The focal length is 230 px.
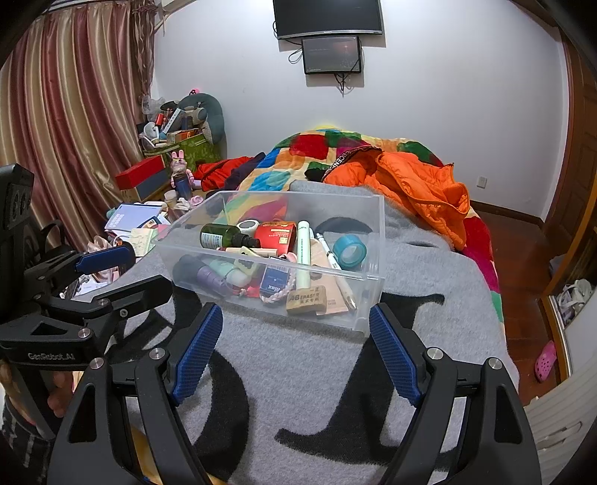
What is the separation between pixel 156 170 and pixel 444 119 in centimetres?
194.9

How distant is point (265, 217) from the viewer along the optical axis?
35.4 cm

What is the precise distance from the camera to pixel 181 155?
1133 millimetres

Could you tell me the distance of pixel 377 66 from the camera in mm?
1142

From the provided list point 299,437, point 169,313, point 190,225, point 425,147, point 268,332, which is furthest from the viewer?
point 425,147

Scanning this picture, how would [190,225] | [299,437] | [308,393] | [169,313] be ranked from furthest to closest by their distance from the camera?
[190,225]
[169,313]
[308,393]
[299,437]

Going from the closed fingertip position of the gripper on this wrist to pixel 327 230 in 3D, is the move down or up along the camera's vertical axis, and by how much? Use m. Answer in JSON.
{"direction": "up", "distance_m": 0.061}

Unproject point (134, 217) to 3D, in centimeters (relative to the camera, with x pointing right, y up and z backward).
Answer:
(-68.6, 13.1, -81.5)

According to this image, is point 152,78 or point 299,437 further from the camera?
point 152,78

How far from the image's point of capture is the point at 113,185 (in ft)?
4.582

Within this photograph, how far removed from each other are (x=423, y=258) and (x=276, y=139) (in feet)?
5.758

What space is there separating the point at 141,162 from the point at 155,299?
133.6cm

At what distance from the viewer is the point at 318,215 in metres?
0.324

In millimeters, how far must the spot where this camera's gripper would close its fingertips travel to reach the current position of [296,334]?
93

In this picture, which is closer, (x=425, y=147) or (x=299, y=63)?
(x=425, y=147)

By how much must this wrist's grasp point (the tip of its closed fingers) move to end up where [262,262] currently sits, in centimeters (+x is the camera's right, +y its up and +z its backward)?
(-2.7, 2.4, -6.2)

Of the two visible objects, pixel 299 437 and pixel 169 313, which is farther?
pixel 169 313

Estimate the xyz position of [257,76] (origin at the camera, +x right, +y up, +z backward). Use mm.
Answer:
(-284, 1332, -1413)

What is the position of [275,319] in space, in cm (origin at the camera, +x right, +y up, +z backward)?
(-1.9, -7.3, -22.6)

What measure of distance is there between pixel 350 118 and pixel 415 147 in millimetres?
892

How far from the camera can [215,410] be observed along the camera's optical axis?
14.4 centimetres

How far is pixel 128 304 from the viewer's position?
99 mm

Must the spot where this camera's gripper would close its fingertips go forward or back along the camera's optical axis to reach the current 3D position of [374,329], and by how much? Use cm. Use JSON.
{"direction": "back", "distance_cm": 2.5}

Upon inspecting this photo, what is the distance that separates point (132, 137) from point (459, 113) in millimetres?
2602

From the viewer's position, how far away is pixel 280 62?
130.6 centimetres

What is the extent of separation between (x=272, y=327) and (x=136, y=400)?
0.158 metres

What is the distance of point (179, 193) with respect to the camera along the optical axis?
3.672 feet
